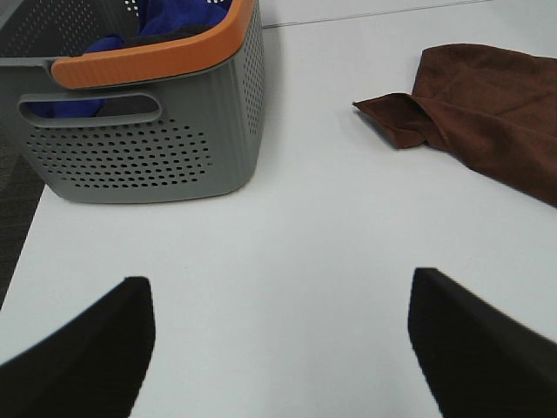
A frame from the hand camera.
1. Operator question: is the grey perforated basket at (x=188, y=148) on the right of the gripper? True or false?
false
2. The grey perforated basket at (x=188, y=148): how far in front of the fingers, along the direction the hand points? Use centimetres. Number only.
29.8
